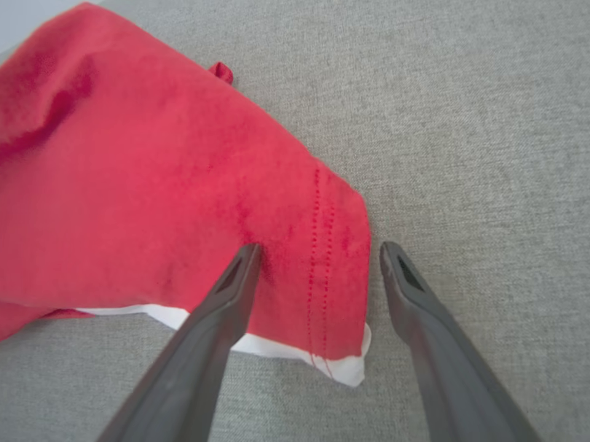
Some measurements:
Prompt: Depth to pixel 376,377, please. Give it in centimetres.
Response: 10.3 centimetres

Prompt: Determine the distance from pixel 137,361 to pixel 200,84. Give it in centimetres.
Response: 12.8 centimetres

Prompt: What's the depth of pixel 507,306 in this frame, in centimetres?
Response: 9.4 centimetres

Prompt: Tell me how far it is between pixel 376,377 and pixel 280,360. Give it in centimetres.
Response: 3.9 centimetres

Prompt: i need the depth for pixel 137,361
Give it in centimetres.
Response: 14.4 centimetres

